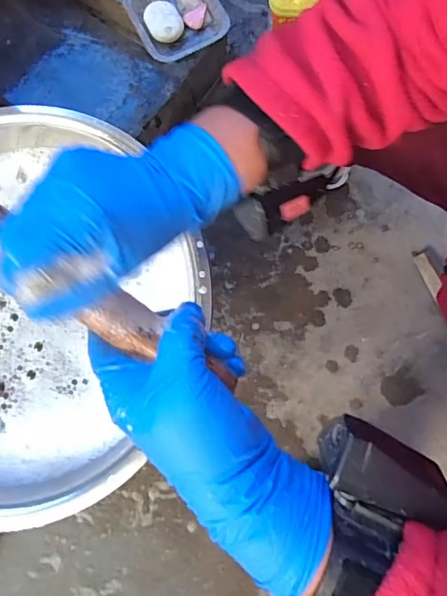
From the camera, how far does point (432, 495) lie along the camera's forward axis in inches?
11.02

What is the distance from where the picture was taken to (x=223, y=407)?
281 millimetres

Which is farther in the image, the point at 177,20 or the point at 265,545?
the point at 177,20

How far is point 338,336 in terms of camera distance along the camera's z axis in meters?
0.833

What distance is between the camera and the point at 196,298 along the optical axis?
0.472 m

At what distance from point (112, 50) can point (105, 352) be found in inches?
30.70

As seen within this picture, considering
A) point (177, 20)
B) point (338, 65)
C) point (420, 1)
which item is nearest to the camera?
point (420, 1)

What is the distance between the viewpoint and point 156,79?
0.748 metres

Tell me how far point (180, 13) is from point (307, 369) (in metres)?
0.636

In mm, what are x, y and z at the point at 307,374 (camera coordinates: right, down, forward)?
(133, 108, 828)

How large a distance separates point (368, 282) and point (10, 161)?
59.2 centimetres

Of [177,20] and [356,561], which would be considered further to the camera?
[177,20]

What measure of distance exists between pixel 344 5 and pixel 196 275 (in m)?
0.270

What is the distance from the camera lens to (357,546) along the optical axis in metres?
0.277

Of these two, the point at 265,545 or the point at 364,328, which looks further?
the point at 364,328

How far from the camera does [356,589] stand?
26.7cm

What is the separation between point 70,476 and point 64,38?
31.37 inches

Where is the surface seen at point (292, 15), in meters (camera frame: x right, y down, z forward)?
(0.116, -0.474, 0.716)

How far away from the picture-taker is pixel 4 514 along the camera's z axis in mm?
482

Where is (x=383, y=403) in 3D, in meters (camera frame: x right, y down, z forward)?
(0.251, 0.151, 0.829)

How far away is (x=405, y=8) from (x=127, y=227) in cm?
21.2

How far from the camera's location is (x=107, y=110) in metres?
0.846

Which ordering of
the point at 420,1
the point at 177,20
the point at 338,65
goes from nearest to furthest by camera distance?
the point at 420,1
the point at 338,65
the point at 177,20
